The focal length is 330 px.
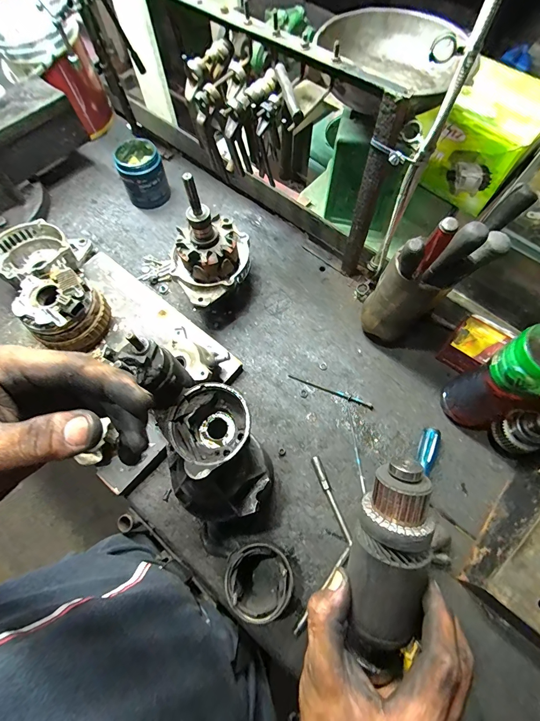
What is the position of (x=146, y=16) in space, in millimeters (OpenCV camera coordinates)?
(-265, -737, 715)

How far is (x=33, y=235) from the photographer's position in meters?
0.650

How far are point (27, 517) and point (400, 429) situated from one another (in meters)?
1.380

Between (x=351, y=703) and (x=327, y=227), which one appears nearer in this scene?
(x=351, y=703)

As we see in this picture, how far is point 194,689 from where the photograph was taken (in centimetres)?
29.4

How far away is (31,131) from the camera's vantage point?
2.169 ft

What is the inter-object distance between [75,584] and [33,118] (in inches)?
31.76

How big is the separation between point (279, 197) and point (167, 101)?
0.516 metres

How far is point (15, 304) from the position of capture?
1.690ft

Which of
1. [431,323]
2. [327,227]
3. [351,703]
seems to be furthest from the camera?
[327,227]

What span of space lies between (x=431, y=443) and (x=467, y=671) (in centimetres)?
33.7

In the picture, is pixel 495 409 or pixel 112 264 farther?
pixel 112 264

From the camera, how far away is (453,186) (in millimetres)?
776

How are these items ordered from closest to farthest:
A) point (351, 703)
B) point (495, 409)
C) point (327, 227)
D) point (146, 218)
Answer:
point (351, 703) → point (495, 409) → point (327, 227) → point (146, 218)

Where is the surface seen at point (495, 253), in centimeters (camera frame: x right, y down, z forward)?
(25.8, -12.3, 38.2)

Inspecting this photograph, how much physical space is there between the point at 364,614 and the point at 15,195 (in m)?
0.902

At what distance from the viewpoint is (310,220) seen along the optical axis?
68.5cm

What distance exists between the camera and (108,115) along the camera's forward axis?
2.794 feet

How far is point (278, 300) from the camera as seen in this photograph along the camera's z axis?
64.6 cm

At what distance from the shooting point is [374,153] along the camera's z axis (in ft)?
1.402

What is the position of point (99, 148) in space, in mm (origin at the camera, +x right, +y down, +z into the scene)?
(-422, -525, 826)

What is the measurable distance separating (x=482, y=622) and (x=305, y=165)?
1.436m

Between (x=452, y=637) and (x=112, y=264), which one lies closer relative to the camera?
(x=452, y=637)
